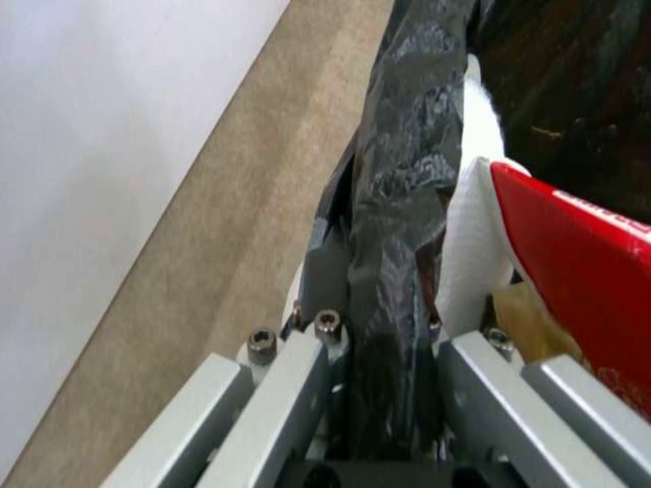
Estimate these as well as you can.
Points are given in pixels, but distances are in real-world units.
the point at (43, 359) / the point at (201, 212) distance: 9.8 in.
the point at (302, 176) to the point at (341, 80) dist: 9.6 in.
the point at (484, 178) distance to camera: 5.4 in.
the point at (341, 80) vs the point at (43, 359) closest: The point at (43, 359).
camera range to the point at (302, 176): 24.4 in.
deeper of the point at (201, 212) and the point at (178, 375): The point at (201, 212).
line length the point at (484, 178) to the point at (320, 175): 19.8 in.
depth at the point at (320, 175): 24.8 in.
